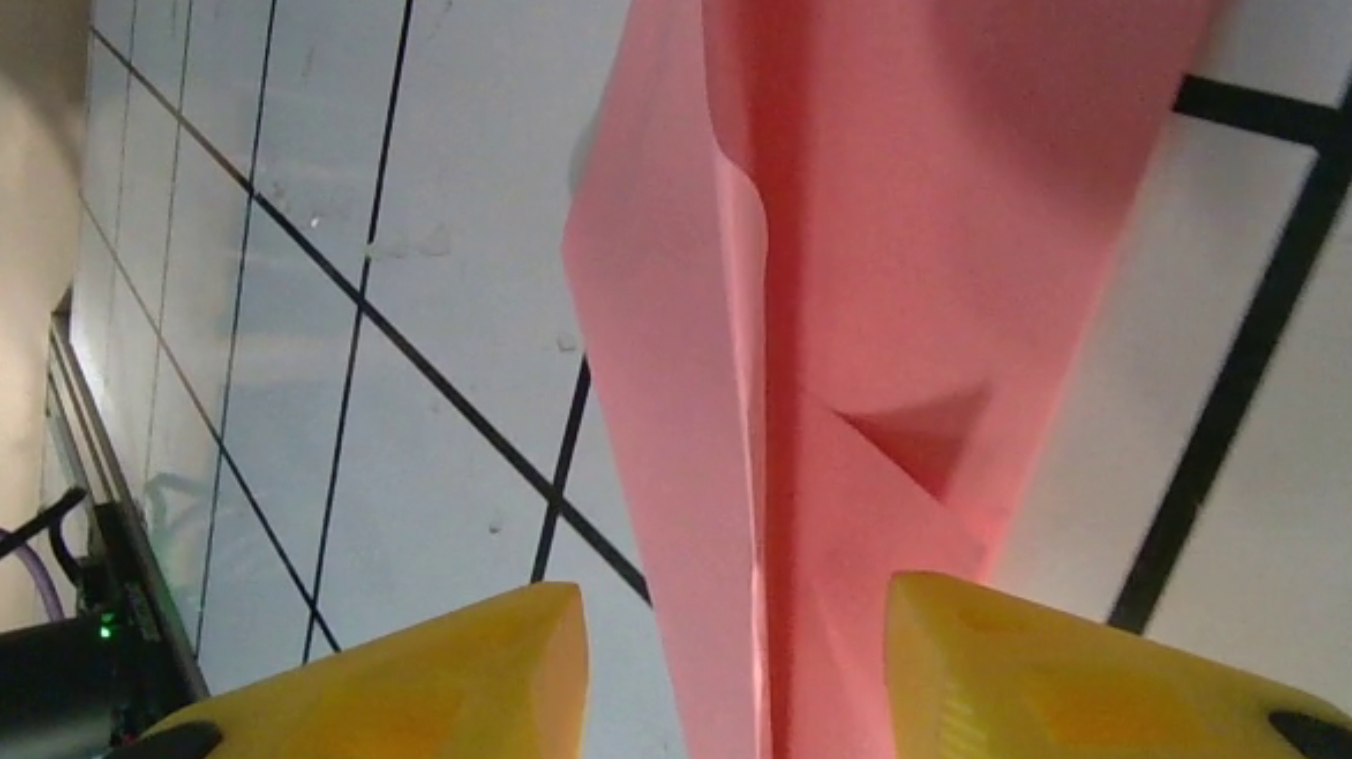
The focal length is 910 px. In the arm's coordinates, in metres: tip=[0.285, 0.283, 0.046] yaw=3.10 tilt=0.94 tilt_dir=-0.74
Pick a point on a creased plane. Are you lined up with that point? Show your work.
Creased plane: at (942, 74)
Spot straight below the gripper: (922, 569)
Offset right in the picture ≈ 0.008 m
Offset up in the picture ≈ 0.062 m
Picture right, in the arm's axes = (cos(yaw), sin(yaw)) = (cos(3.10), sin(3.10)) = (-0.999, 0.042)
Picture up, in the arm's axes = (-sin(yaw), cos(yaw)) = (-0.042, -0.999)
Move = offset right · picture right + offset up · picture up = 0.008 · (-0.999, 0.042) + 0.062 · (-0.042, -0.999) = (-0.011, -0.062) m
New position = tip + move = (0.285, 0.283) + (-0.011, -0.062) = (0.274, 0.221) m
Length of the move = √((-0.011)² + (-0.062)²) = 0.063 m
Lined up (within 0.02 m)? 0.063 ≥ 0.02, so no
